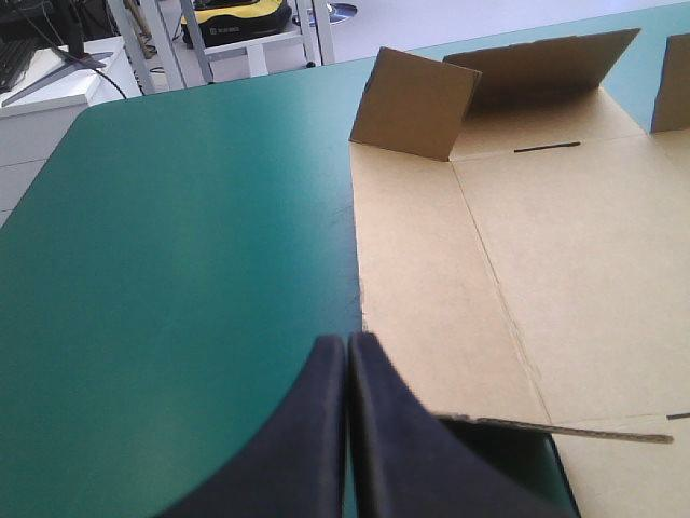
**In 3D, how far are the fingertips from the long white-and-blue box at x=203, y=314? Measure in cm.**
not in the image

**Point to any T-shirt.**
can't see any T-shirt

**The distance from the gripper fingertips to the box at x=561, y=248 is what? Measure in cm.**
31

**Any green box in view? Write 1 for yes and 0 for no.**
0

